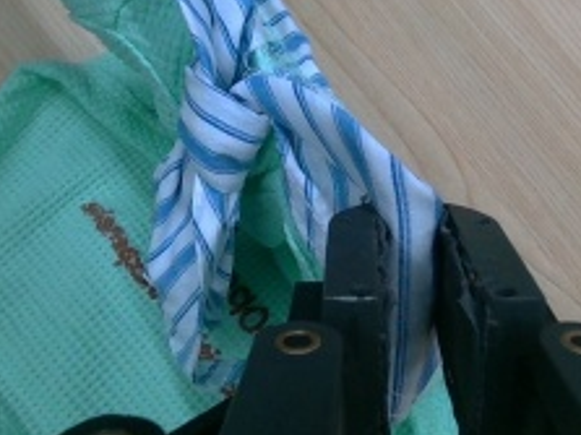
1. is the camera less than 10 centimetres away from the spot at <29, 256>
no
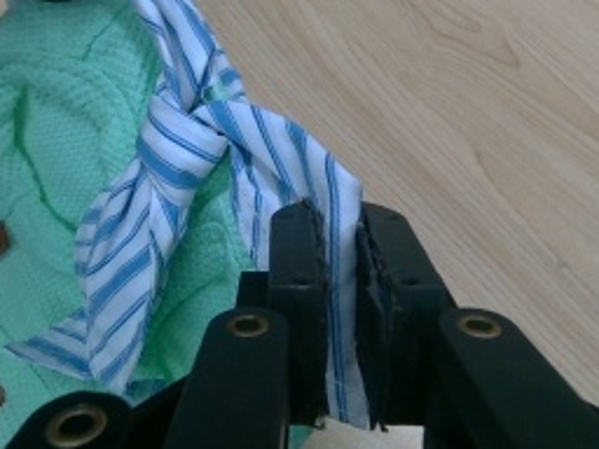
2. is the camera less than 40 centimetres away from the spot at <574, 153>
yes
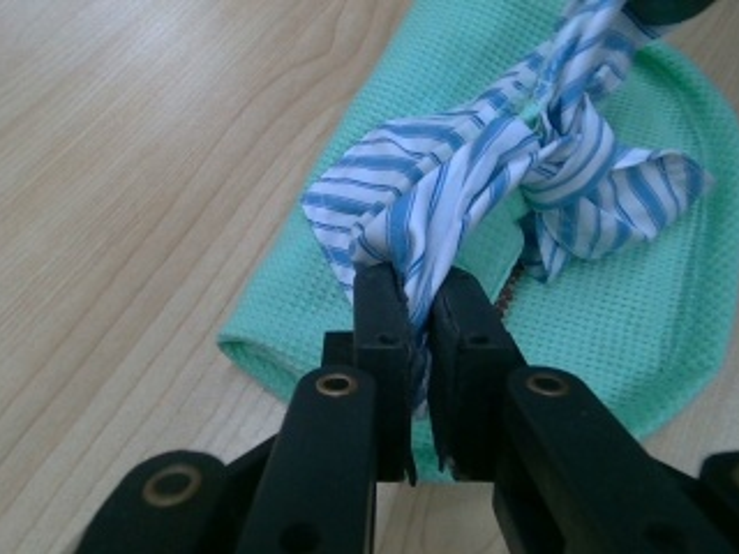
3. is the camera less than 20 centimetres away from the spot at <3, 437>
yes
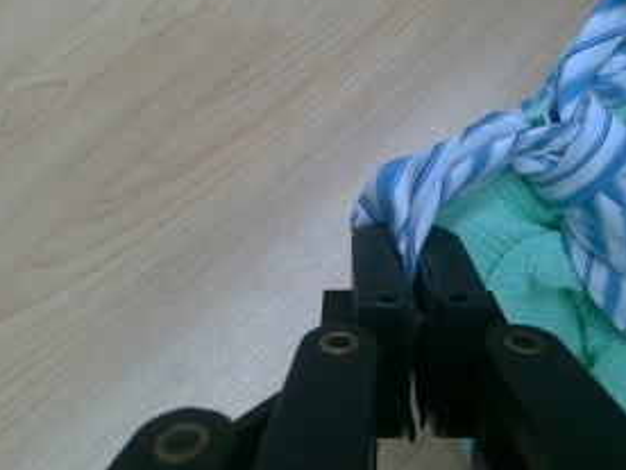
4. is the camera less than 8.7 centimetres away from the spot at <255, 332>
no
